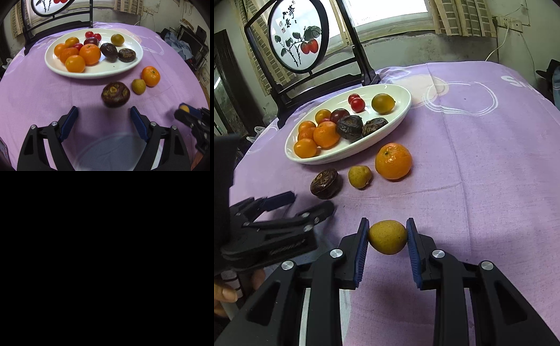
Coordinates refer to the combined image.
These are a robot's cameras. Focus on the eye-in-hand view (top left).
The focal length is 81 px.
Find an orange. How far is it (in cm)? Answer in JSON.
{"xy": [150, 76], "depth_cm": 13.5}
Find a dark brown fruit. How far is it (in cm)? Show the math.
Position in the image: (115, 94)
Endpoints: (108, 83), (122, 105)
Span in pixels = √((122 − 108)² + (105 − 83)²) = 26 px
Physical span ≈ 3.9 cm
Depth = focal length × physical span / span in pixels = 81 × 3.9 / 26 = 12.1 cm
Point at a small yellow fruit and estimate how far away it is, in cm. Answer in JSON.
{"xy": [138, 86], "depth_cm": 12.5}
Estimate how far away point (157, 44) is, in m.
0.267
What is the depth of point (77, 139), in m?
0.092
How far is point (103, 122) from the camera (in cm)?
10.9
